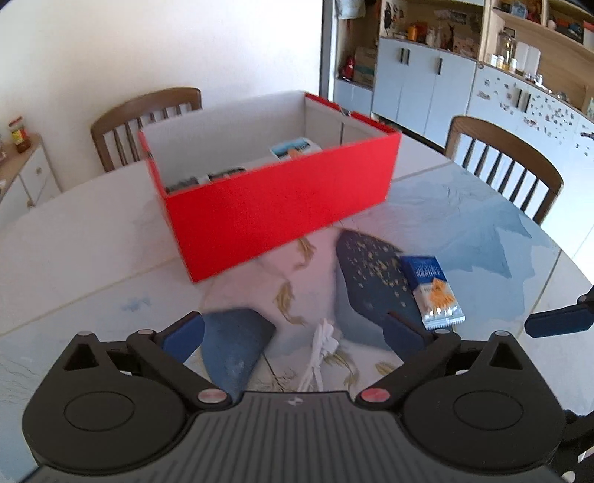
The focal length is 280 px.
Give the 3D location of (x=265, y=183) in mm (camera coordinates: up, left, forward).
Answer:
(55, 24, 236)

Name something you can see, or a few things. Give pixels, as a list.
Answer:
- coiled white cable (319, 349)

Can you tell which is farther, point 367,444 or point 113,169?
point 113,169

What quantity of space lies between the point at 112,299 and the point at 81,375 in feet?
0.792

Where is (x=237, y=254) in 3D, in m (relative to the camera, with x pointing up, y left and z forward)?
(-0.008, 0.057, 0.279)

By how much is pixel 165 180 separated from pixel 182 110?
0.754 metres

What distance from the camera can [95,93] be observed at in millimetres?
725

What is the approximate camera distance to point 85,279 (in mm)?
267

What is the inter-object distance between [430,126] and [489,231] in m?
2.069

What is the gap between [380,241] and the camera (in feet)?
1.051

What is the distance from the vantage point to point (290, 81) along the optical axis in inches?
44.57

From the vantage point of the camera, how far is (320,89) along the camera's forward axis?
2.876 metres

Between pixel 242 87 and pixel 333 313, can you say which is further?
pixel 242 87

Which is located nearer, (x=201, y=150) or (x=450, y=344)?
(x=450, y=344)

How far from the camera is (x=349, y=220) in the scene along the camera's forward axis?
34.5 centimetres

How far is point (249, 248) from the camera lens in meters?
0.283

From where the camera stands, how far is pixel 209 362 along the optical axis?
212 millimetres

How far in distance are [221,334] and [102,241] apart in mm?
228
